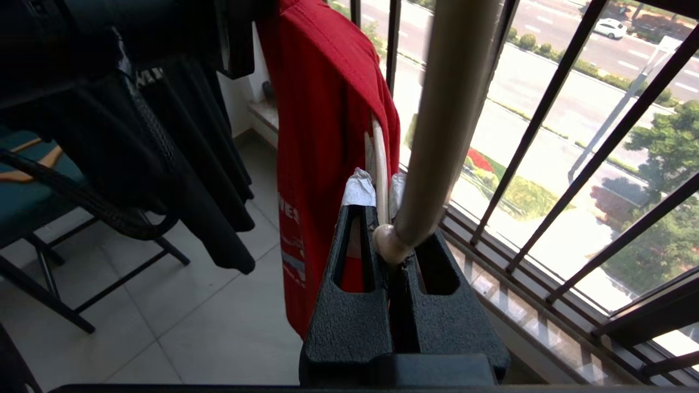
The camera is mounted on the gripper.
3 metres — is point 286,333 closer than that to the camera?
Options: Yes | No
Yes
